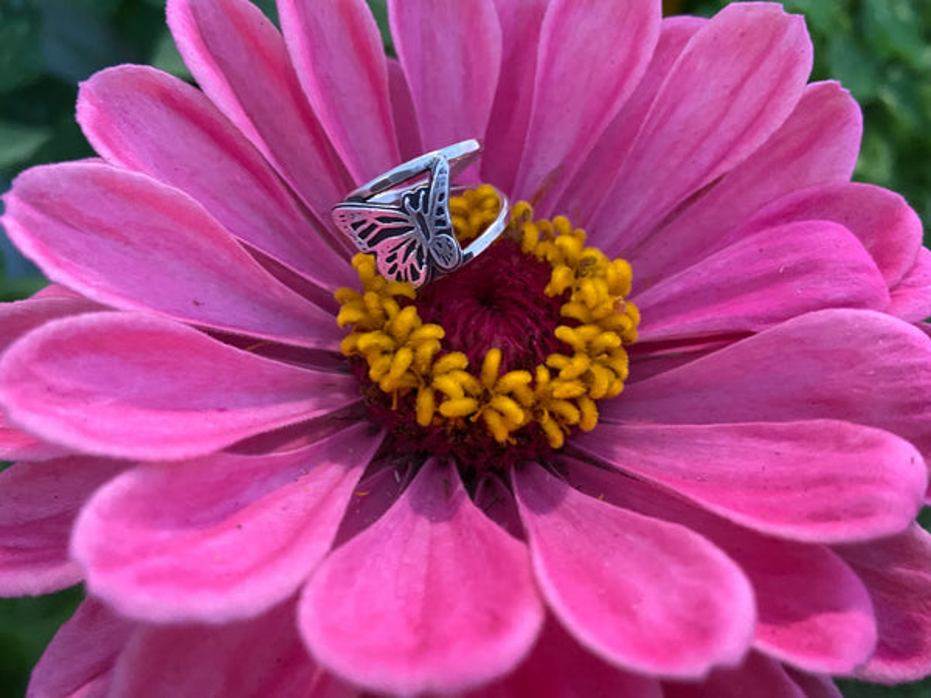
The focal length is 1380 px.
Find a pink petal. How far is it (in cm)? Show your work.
Position in the image: (775, 476)
Edge pixels: (573, 442), (924, 492)
Size in pixels = sqrt((924 - 573)^2 + (492 - 442)^2) = 355 px
Actual size: about 3.7 cm
Distance = focal length * actual size / size in pixels = 1380 * 3.7 / 355 = 14.4 cm
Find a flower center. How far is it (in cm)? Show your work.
Position in the image: (492, 342)
Edge pixels: (362, 385), (629, 292)
Size in pixels = sqrt((629 - 362)^2 + (385 - 292)^2) = 283 px
Actual size: about 3.4 cm
Distance = focal length * actual size / size in pixels = 1380 * 3.4 / 283 = 16.6 cm
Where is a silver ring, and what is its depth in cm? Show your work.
Position in the image: (415, 217)
Edge pixels: (353, 241), (497, 190)
Size in pixels = sqrt((497 - 353)^2 + (241 - 190)^2) = 153 px
Actual size: about 1.8 cm
Distance = focal length * actual size / size in pixels = 1380 * 1.8 / 153 = 16.2 cm
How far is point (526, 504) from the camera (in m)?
0.155
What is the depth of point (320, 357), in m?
0.174
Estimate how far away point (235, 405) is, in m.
0.154
